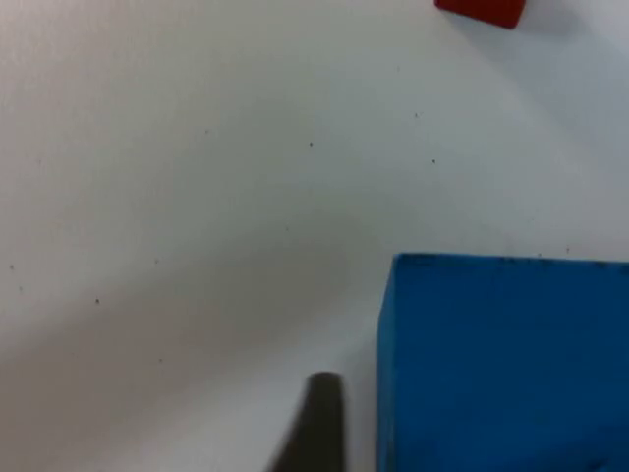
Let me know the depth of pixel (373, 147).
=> 18 cm.
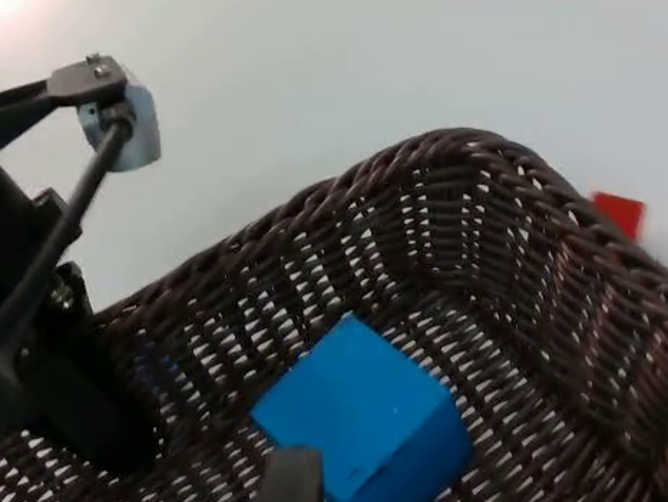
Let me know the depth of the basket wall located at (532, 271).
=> 39 cm.
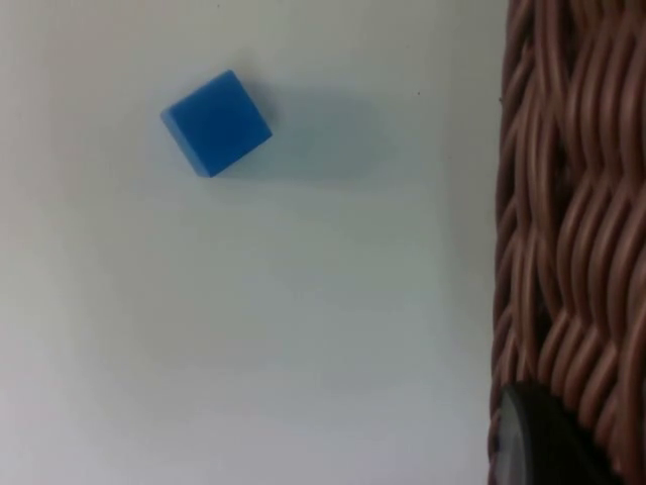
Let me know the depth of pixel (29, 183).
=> 24 cm.
